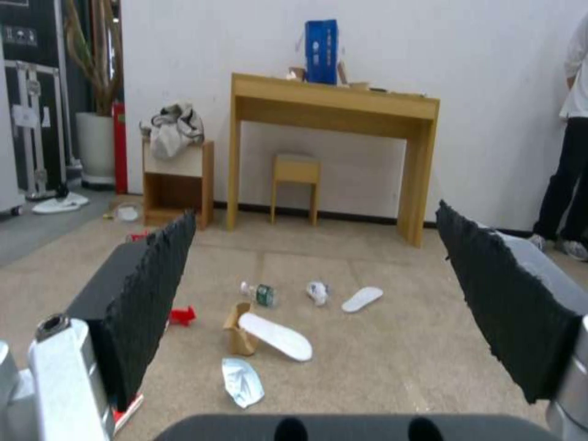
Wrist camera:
Measured point to point, the surface at x=435, y=65 and the surface at x=281, y=272 are 1.80 m apart.
Seen from the camera, the surface at x=231, y=201 lies at a depth of 2.04 m.
In this image, the depth of the surface at x=435, y=65 is roughly 2.34 m.
Looking through the camera, the surface at x=244, y=216 is about 2.34 m away.
Looking through the camera, the surface at x=147, y=36 is about 2.25 m away.
The distance from the camera to the surface at x=281, y=272 is 1.57 m.
As far as I can tell, the surface at x=89, y=169 is 2.51 m from the camera.
The straight-line distance between the surface at x=147, y=36 and the surface at x=545, y=79 is 3.14 m.
